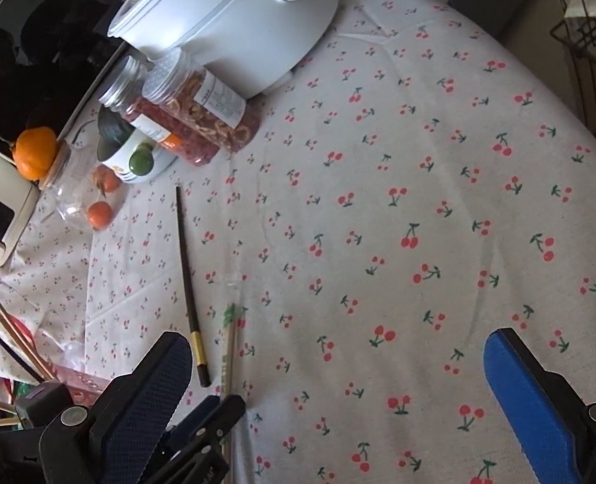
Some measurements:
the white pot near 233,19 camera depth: 12.6 inches
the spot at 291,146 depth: 13.9 inches
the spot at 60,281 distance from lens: 27.9 inches
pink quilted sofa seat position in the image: can't see any pink quilted sofa seat
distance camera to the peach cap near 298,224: not in view
